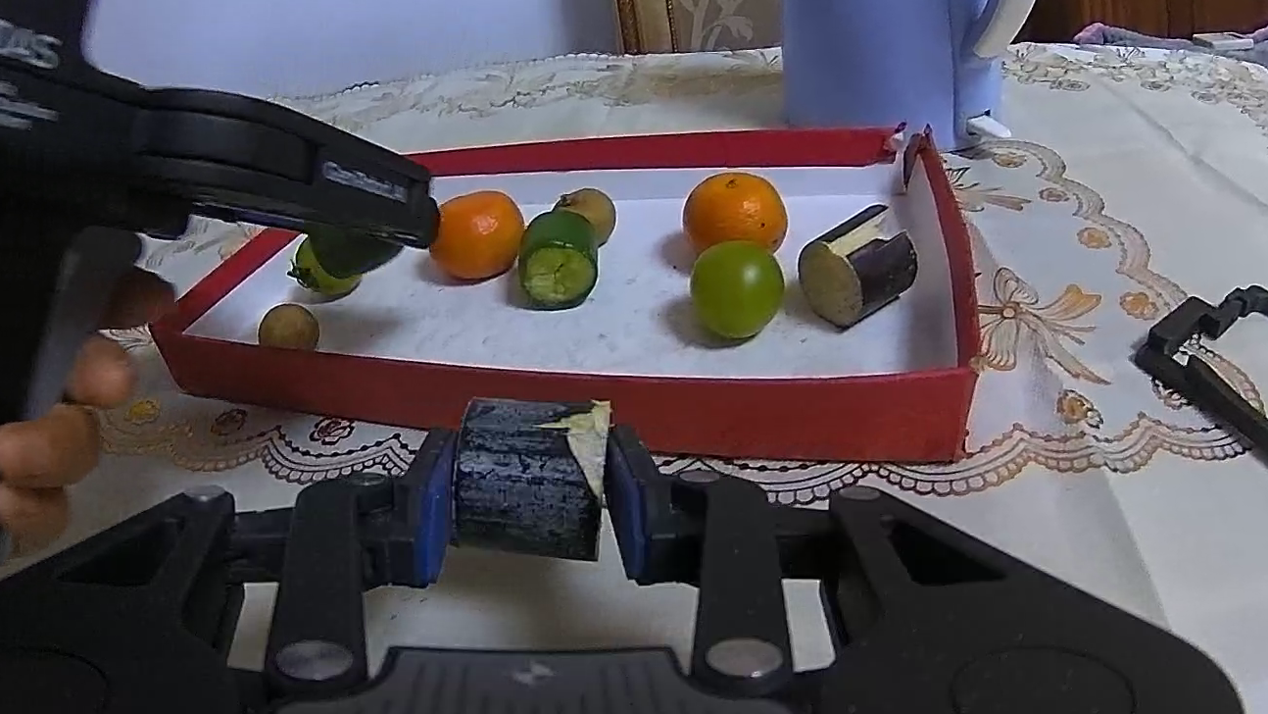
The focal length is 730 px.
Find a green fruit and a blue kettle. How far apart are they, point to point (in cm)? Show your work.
Green fruit: at (737, 281), depth ≈ 25.2 cm
Blue kettle: at (901, 21), depth ≈ 35.8 cm
Offset across the image ≈ 19.8 cm
Depth offset = 35.8 - 25.2 = 10.6 cm
Straight-line distance = √(offset across the image² + depth offset²) = √(19.8² + 10.6²) = 22.5 cm
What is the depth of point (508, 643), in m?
0.17
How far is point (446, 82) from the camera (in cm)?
73.1
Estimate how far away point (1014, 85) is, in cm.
46.4
